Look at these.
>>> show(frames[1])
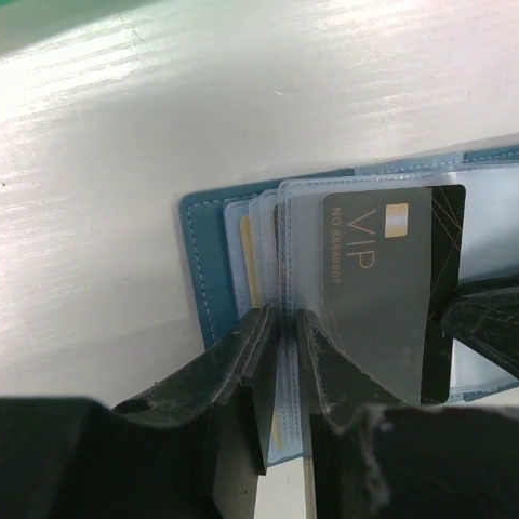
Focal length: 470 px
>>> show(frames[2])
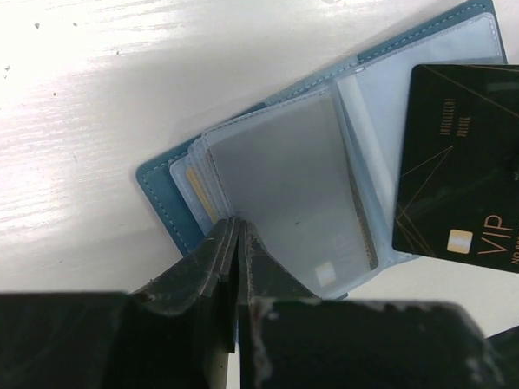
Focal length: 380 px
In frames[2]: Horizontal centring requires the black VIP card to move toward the left.
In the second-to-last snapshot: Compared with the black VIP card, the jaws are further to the left in the image.
